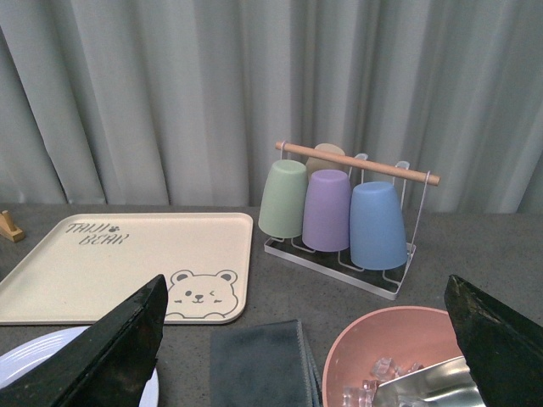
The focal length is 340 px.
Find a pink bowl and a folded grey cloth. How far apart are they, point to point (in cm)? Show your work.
Pink bowl: at (400, 357), depth ≈ 36.4 cm
Folded grey cloth: at (259, 365), depth ≈ 39.2 cm
Difference in the image plane ≈ 15.5 cm
Depth difference = 39.2 - 36.4 = 2.8 cm
Straight-line distance = sqrt(difference in the image plane^2 + depth difference^2) = sqrt(15.5^2 + 2.8^2) = 15.8 cm
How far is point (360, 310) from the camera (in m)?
0.473
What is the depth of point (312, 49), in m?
0.605
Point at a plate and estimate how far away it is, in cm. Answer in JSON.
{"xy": [36, 354], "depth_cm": 39.2}
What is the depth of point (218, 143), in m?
0.660
